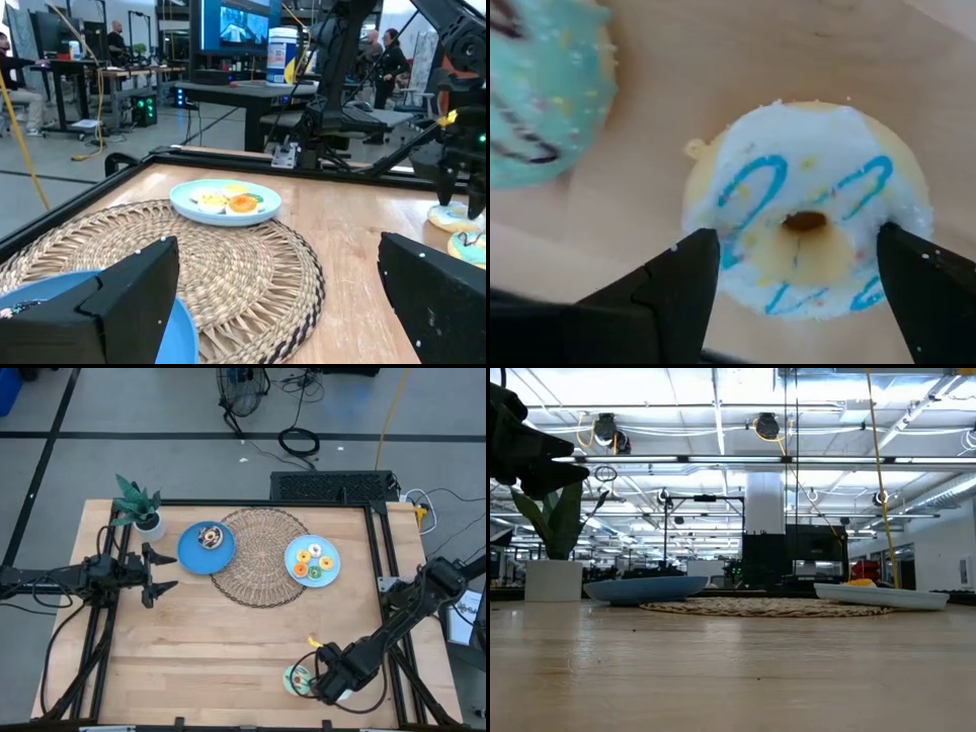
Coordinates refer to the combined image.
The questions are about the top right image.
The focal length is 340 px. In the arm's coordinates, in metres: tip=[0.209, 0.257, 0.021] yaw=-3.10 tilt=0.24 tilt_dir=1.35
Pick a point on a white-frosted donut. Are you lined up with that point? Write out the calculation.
White-frosted donut: at (807, 224)
Where the gripper would land: (798, 215)
Gap right in the image ≈ 0.004 m
Gap up in the image ≈ -0.005 m
Image right, in the arm's axes = (cos(yaw), sin(yaw)) = (cos(-3.10), sin(-3.10)) = (-0.999, -0.042)
Image up, in the arm's axes = (-sin(yaw), cos(yaw)) = (0.042, -0.999)
Move = gap right × image right + gap up × image up = 0.004 × (-0.999, -0.042) + (-0.005) × (0.042, -0.999) = (-0.004, 0.005) m
Target = tip + move = (0.209, 0.257) + (-0.004, 0.005) = (0.205, 0.262) m
Distance to move = √((-0.004)² + 0.005²) = 0.006 m
Lined up (within 0.02 m)? 0.006 < 0.02, so yes
